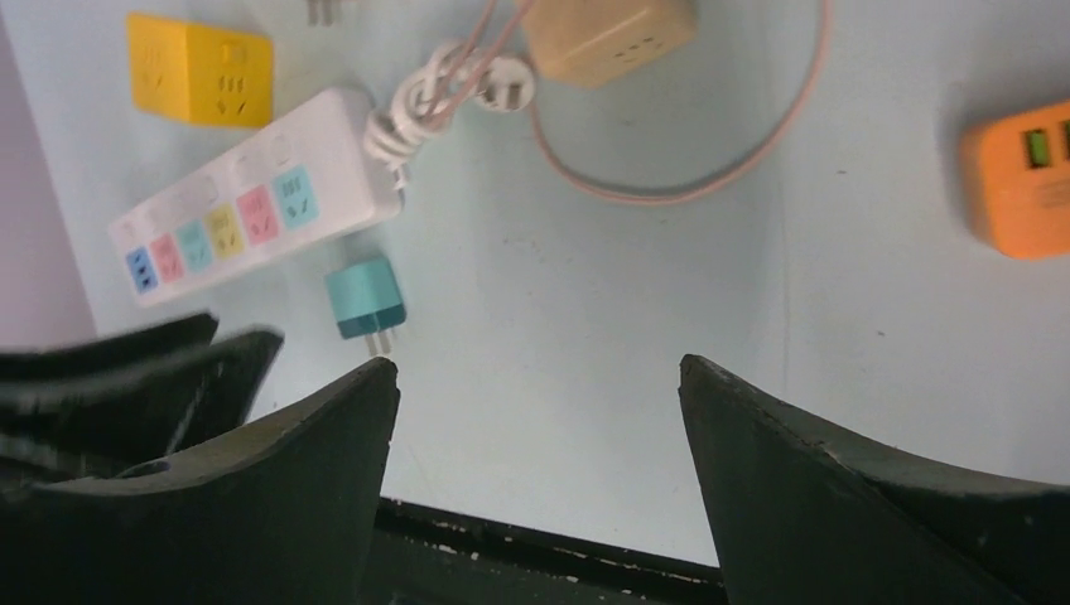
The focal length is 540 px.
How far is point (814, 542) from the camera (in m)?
0.077
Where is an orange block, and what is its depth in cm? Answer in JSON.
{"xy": [1020, 177], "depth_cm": 17.8}
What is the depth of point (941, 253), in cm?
21.9
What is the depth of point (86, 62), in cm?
46.6
